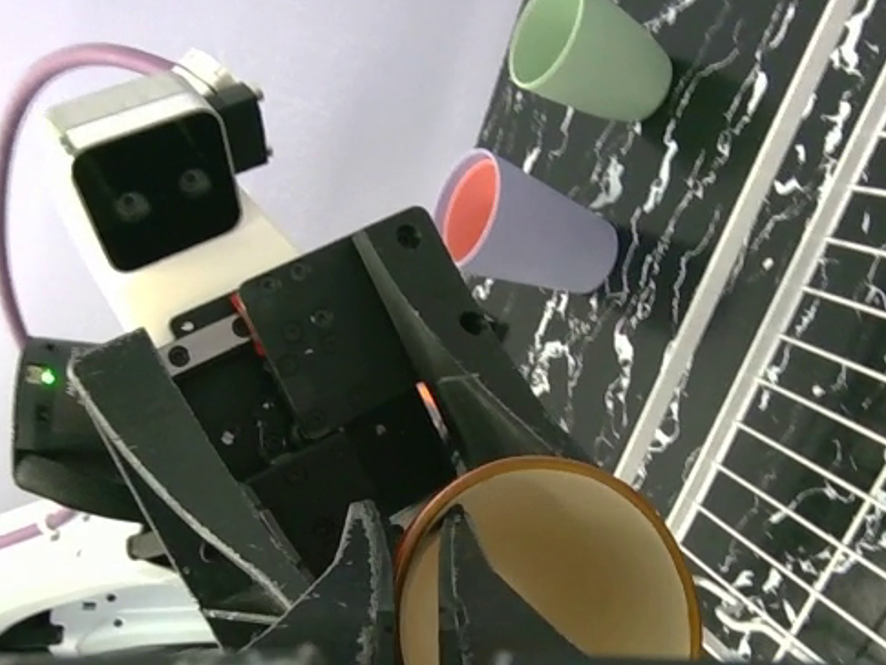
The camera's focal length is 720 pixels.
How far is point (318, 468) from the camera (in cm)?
21.2
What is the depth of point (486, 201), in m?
0.54
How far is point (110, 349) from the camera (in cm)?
18.0
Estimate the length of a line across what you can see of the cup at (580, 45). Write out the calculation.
Actual size ≈ 12.2 cm
Edge pixels: (517, 22), (671, 79)
Size in pixels = √((671 - 517)² + (79 - 22)²) = 164 px
